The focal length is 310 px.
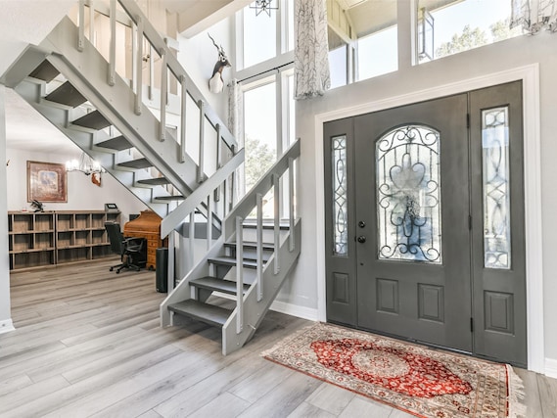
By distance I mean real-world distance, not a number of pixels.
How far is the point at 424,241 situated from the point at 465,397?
1193 millimetres

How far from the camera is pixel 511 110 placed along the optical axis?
7.67 feet

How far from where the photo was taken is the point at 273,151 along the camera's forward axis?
469 cm

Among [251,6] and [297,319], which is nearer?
[297,319]

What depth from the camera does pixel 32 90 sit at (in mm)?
3076

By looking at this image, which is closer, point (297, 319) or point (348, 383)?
point (348, 383)

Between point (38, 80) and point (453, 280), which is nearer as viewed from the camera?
point (453, 280)

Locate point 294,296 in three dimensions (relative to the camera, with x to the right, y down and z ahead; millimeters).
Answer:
(174, 981, 3515)

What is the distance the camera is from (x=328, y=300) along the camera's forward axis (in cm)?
324

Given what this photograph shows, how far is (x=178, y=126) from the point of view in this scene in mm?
4692

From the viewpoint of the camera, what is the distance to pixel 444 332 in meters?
2.61

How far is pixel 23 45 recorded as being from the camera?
7.58ft

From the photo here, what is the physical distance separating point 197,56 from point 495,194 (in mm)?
4591

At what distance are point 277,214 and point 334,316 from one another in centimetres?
125

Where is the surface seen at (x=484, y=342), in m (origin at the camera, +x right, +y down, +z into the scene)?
(1.59, 1.03, 2.44)

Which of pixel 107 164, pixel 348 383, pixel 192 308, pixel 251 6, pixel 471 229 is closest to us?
pixel 348 383

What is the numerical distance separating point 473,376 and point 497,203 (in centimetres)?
127

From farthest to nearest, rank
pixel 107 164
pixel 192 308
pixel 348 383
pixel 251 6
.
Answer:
pixel 251 6
pixel 107 164
pixel 192 308
pixel 348 383

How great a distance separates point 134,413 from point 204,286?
1.35 meters

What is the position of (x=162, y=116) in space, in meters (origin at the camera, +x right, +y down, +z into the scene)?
(-1.18, -0.94, 3.14)

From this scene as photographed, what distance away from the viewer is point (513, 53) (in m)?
2.33

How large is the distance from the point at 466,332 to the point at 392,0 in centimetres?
304

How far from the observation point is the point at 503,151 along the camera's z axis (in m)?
2.39
